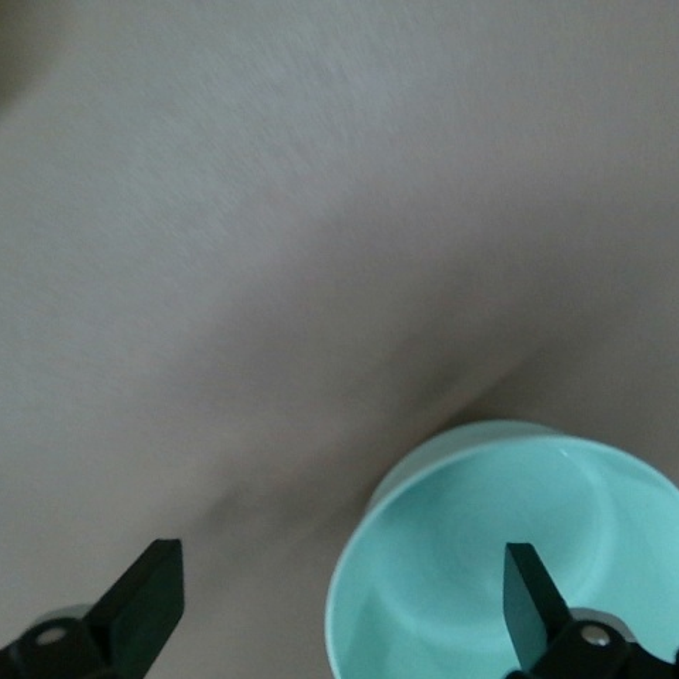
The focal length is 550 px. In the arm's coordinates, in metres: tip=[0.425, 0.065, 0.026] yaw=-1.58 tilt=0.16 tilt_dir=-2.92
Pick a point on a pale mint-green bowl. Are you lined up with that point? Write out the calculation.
Pale mint-green bowl: pixel (617, 534)
Spot straight below the gripper: (348, 496)
Error right in the picture ≈ 0.097 m
Error up in the picture ≈ -0.016 m
Picture right, in the arm's axes = (cos(yaw), sin(yaw)) = (cos(-1.58), sin(-1.58)) = (-0.009, -1.000)
Picture up, in the arm's axes = (-sin(yaw), cos(yaw)) = (1.000, -0.009)
Move = error right × picture right + error up × picture up = 0.097 × (-0.009, -1.000) + (-0.016) × (1.000, -0.009) = (-0.017, -0.097) m
New position = tip + move = (0.425, 0.065) + (-0.017, -0.097) = (0.408, -0.032) m
Length of the move = √((-0.017)² + (-0.097)²) = 0.098 m
Lined up (within 0.02 m)? 0.098 ≥ 0.02, so no
